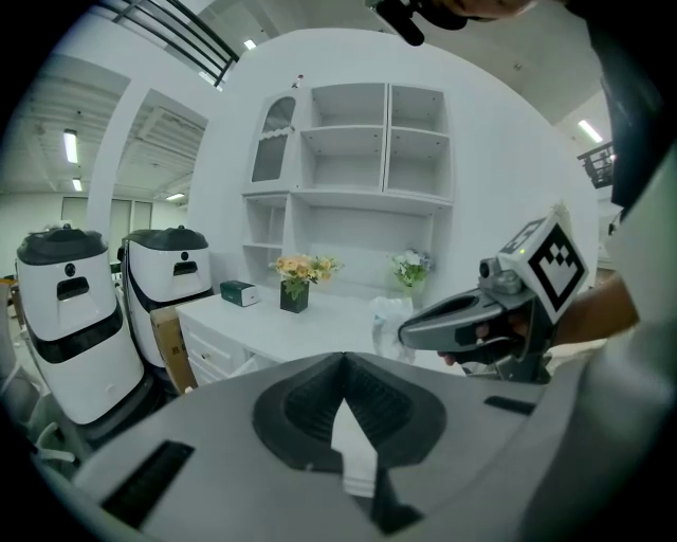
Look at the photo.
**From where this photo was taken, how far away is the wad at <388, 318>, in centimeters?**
16.7 cm, roughly.

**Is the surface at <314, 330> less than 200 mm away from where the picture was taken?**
No

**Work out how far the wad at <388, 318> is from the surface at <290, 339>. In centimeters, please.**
Roughly 37.8 cm.

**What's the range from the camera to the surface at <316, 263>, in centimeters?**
53.0 cm, roughly.

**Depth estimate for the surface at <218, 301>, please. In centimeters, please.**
It's 61.4 cm away.

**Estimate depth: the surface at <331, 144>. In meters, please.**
Roughly 0.725 m.

